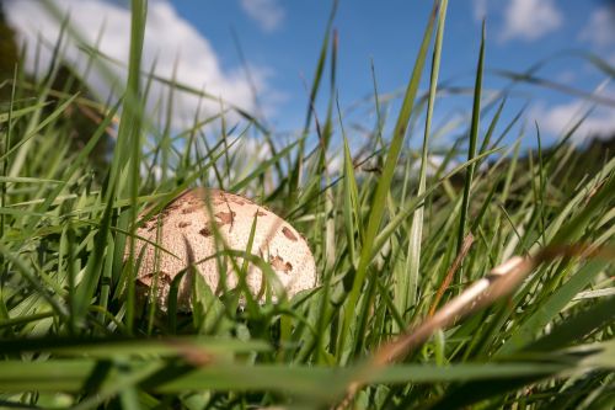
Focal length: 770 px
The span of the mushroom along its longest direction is 4.0 inches.
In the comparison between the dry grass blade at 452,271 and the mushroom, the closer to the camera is the dry grass blade.
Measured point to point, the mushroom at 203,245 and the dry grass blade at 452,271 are 5.8 inches apart.
